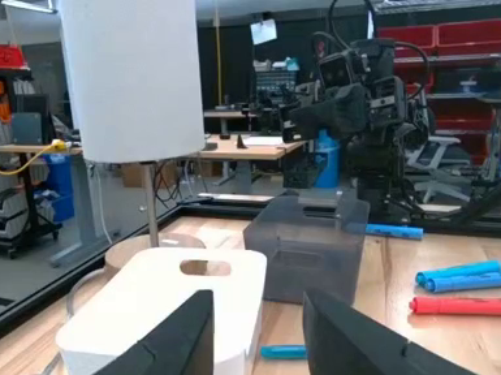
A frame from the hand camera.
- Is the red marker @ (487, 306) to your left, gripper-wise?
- No
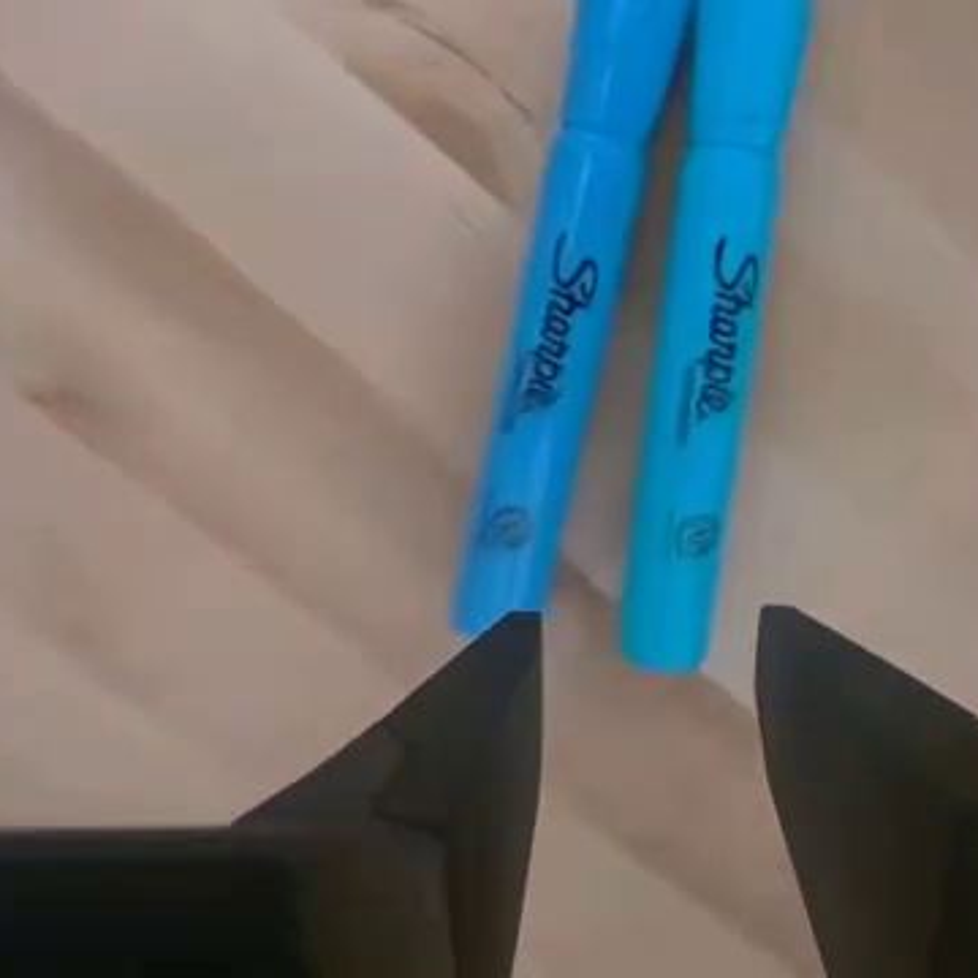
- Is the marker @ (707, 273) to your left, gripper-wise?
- No
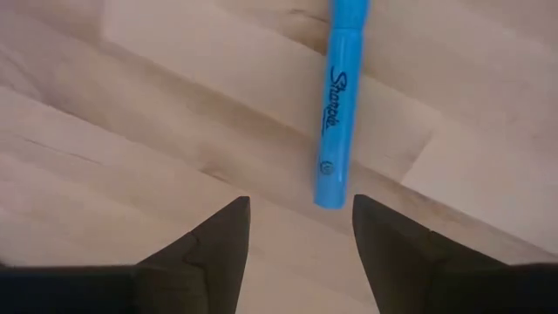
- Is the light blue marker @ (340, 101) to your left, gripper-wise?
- No
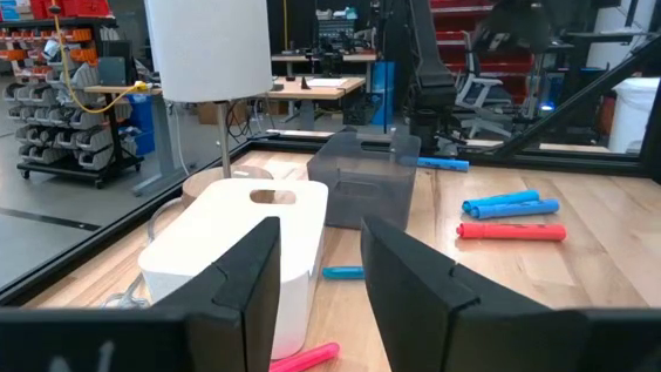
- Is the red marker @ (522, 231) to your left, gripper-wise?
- No
